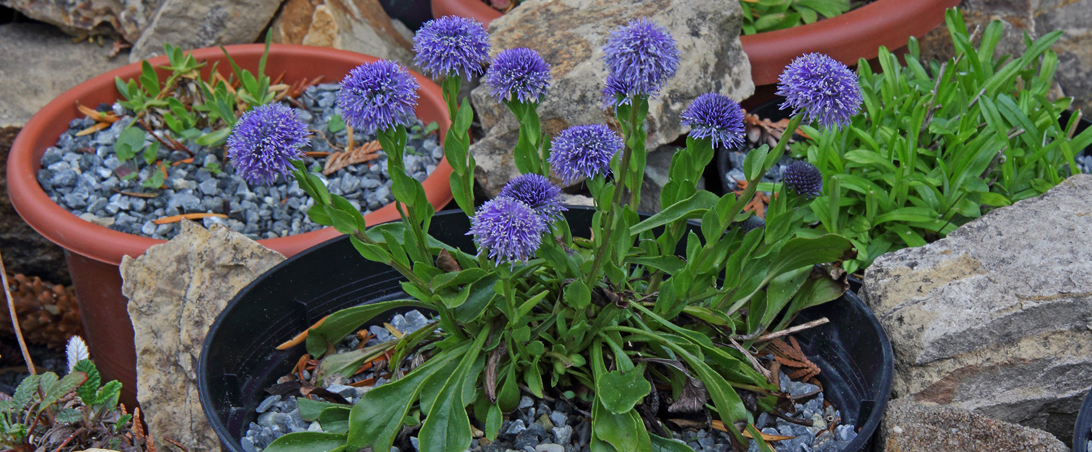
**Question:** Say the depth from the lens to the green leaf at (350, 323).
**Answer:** about 490 mm

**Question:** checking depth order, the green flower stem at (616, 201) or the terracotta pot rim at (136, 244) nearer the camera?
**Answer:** the green flower stem

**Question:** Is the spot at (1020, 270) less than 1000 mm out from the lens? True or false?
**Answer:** true

